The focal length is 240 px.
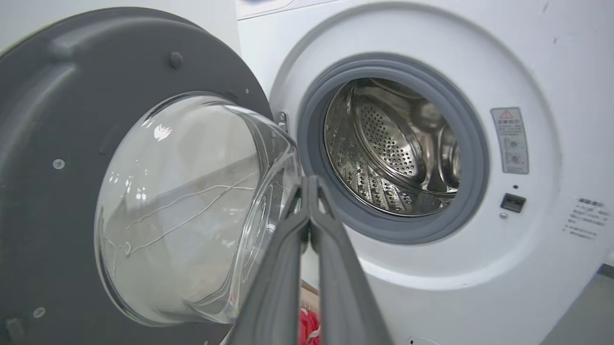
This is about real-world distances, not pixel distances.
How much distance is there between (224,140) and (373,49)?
0.242 m

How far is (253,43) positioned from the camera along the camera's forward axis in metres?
0.456

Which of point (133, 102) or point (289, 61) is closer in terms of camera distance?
point (133, 102)

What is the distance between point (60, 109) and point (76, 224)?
9.2 centimetres

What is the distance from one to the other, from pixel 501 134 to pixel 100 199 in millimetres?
424

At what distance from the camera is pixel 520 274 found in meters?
0.300

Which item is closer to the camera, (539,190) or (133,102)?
(133,102)

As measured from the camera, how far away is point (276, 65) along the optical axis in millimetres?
445

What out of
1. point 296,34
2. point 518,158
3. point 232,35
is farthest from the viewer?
point 232,35

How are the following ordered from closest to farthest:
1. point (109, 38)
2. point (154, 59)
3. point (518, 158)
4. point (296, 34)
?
point (109, 38), point (154, 59), point (518, 158), point (296, 34)

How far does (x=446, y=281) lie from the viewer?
1.287 ft

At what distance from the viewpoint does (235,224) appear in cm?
28.0

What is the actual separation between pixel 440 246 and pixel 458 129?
200mm

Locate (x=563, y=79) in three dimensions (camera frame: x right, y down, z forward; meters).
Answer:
(0.243, -0.085, 0.208)

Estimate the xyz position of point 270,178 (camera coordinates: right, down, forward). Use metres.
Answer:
(-0.048, 0.011, 0.322)

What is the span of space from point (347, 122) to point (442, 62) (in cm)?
52.9

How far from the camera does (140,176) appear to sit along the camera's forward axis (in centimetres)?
22.4

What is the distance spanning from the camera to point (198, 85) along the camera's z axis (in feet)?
0.930

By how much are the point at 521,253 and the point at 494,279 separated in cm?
5.8

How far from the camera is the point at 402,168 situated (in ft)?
2.569

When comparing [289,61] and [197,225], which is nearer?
[197,225]

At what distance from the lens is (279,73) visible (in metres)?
0.450

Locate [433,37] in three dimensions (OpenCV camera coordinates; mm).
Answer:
(154, -159, 278)
